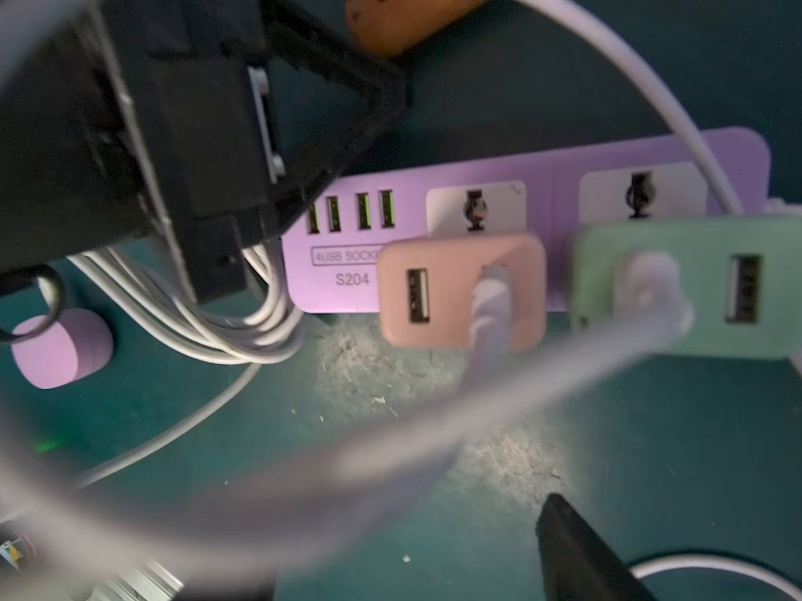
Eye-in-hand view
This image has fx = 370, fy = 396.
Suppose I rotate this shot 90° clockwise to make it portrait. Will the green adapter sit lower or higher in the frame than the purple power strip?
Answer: lower
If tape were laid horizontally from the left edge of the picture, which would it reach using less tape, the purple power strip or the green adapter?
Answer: the purple power strip
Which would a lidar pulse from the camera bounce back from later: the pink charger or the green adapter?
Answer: the pink charger
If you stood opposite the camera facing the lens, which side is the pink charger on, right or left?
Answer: right
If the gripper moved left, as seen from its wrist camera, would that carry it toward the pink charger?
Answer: yes
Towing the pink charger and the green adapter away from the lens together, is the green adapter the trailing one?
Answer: yes
